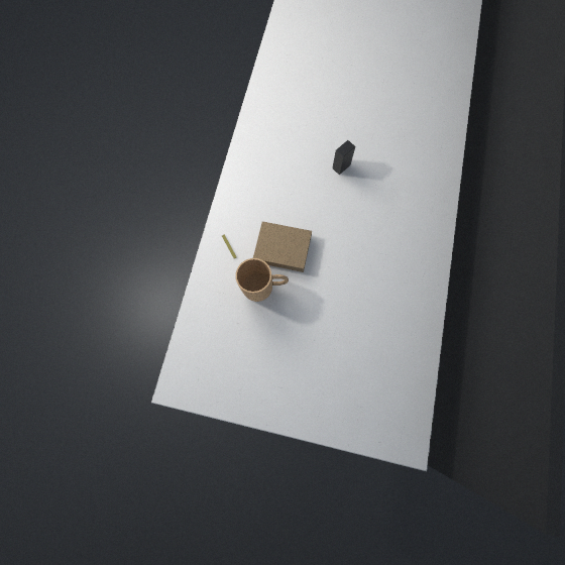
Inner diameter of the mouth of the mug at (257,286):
7.6 cm
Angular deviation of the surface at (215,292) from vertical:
90°
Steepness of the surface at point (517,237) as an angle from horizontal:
90°
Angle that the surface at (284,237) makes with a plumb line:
90°
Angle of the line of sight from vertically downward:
15°
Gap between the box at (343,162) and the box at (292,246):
19.5 cm
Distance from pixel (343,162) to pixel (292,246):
26.4 cm
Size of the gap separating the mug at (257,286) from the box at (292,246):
2.1 cm
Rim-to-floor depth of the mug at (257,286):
9.8 cm
